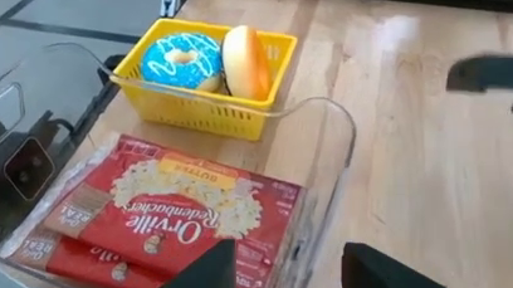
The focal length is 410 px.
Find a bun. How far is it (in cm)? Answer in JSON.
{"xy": [248, 72], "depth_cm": 35.9}
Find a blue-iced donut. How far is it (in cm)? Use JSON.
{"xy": [180, 63], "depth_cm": 37.5}
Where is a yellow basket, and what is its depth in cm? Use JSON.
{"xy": [200, 110], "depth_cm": 36.7}
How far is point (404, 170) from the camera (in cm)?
36.5
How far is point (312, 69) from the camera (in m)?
0.463
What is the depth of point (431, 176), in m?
0.358
